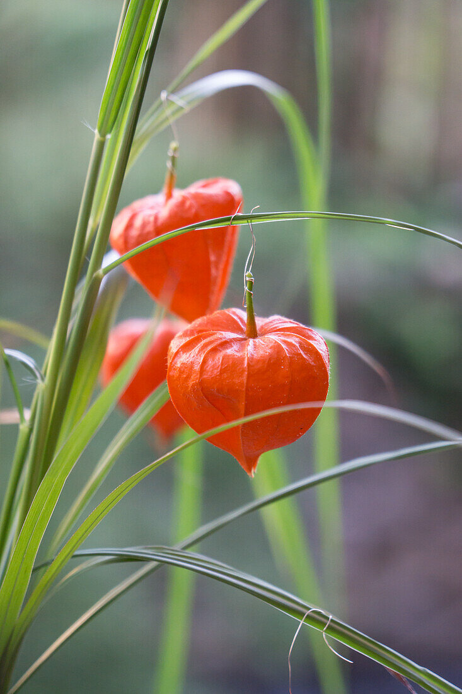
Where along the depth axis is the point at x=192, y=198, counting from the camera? ~322 mm
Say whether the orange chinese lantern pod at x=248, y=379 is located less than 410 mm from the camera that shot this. yes
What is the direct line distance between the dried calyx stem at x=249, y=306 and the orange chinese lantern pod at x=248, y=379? ~25 mm
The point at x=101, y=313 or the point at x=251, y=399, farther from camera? the point at x=101, y=313
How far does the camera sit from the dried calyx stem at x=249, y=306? ~289 mm
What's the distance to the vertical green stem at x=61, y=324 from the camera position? ~307 mm
